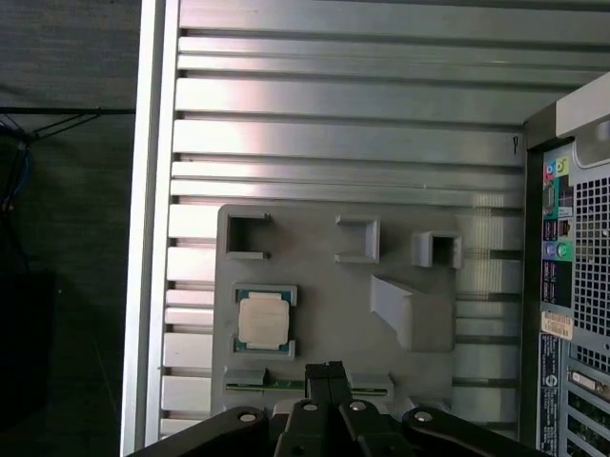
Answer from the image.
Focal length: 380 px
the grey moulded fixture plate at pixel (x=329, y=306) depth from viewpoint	34.2 cm
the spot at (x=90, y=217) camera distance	121.3 cm
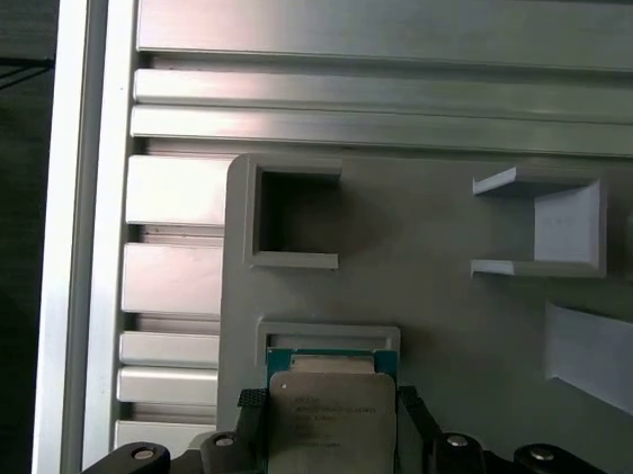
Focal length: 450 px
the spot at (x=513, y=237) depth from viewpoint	19.7 cm
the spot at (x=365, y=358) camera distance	16.0 cm
